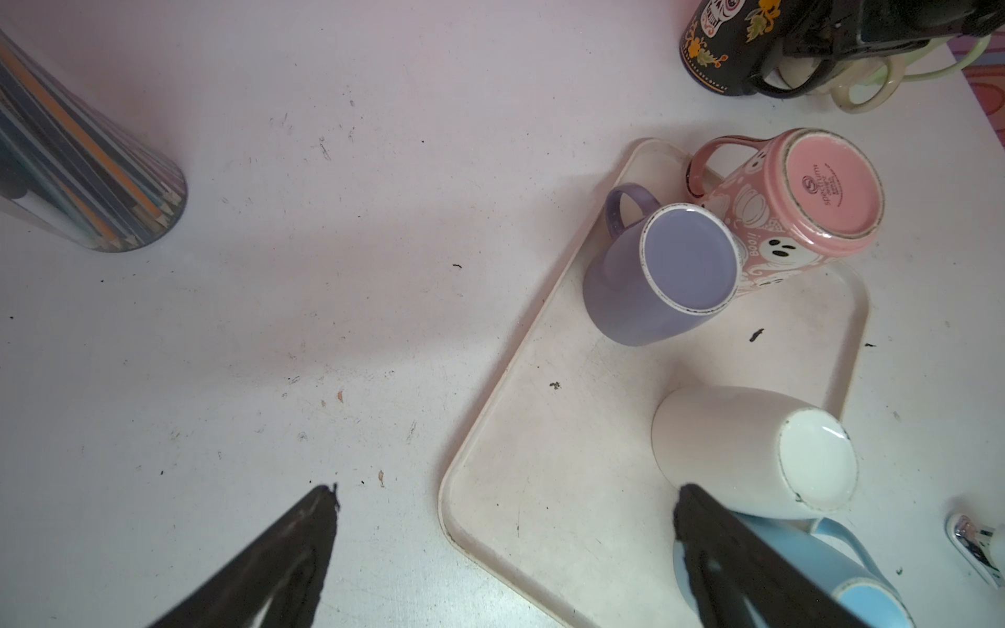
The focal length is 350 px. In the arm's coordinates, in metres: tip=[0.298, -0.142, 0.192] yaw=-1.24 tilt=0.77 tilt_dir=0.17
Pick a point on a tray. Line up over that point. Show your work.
Tray: pixel (556, 495)
Going straight down, the gripper lands at: (465, 455)
Error right in the picture ≈ 0.069 m
Error up in the picture ≈ -0.029 m
Picture right, in the arm's axes = (cos(yaw), sin(yaw)) = (cos(-1.24), sin(-1.24)) = (0.325, -0.946)
Picture up, in the arm's axes = (-sin(yaw), cos(yaw)) = (0.946, 0.325)
Move = error right × picture right + error up × picture up = 0.069 × (0.325, -0.946) + (-0.029) × (0.946, 0.325) = (-0.005, -0.075) m
New position = tip + move = (0.298, -0.142) + (-0.005, -0.075) = (0.293, -0.217) m
Length of the move = √((-0.005)² + (-0.075)²) = 0.075 m
Lined up to begin with (within 0.02 m)? 0.075 ≥ 0.02, so no
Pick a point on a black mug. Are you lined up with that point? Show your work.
Black mug: pixel (730, 51)
Going straight down, the gripper lands at: (465, 455)
Error right in the picture ≈ 0.251 m
Error up in the picture ≈ 0.348 m
Picture right, in the arm's axes = (cos(yaw), sin(yaw)) = (cos(-1.24), sin(-1.24)) = (0.325, -0.946)
Picture up, in the arm's axes = (-sin(yaw), cos(yaw)) = (0.946, 0.325)
Move = error right × picture right + error up × picture up = 0.251 × (0.325, -0.946) + 0.348 × (0.946, 0.325) = (0.411, -0.124) m
New position = tip + move = (0.298, -0.142) + (0.411, -0.124) = (0.709, -0.266) m
Length of the move = √(0.411² + (-0.124)²) = 0.429 m
Lined up (within 0.02 m)? 0.429 ≥ 0.02, so no
